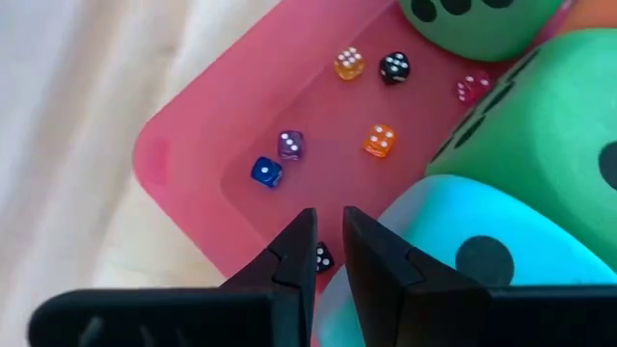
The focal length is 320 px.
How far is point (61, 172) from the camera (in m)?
0.176
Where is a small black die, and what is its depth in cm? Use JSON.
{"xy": [395, 68], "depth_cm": 17.6}
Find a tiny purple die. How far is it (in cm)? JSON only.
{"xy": [290, 136], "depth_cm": 17.2}
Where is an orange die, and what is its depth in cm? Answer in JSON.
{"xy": [380, 141], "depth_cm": 17.3}
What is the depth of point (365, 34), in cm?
18.6
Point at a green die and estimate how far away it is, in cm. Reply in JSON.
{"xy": [532, 143], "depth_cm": 9.1}
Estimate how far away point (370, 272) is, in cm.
7.6
